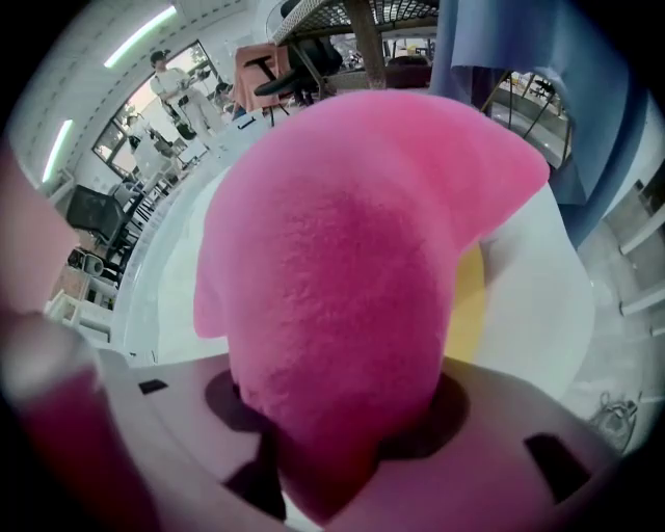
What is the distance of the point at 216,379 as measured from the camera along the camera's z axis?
0.059m

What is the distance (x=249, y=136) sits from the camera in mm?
1042

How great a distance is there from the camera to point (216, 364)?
0.211 ft

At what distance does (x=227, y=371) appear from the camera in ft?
0.212

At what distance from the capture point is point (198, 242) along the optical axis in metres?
0.335

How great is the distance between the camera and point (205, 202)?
372mm

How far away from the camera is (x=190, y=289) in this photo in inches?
11.09

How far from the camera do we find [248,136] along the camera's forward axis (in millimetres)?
1034
